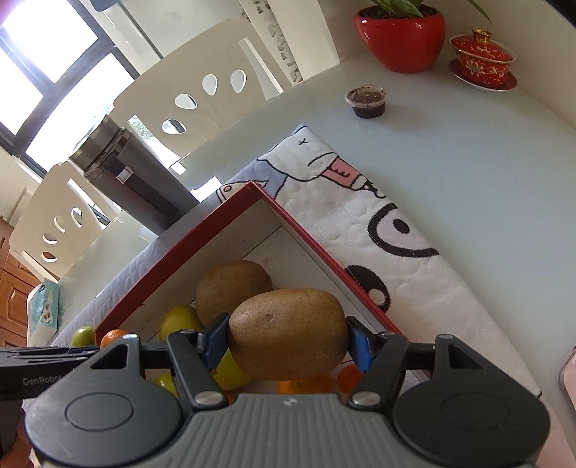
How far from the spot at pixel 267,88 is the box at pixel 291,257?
~489 mm
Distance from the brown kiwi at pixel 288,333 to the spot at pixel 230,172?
~320 mm
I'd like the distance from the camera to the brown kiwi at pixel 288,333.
~109 mm
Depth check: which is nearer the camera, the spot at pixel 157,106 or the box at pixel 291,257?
the box at pixel 291,257
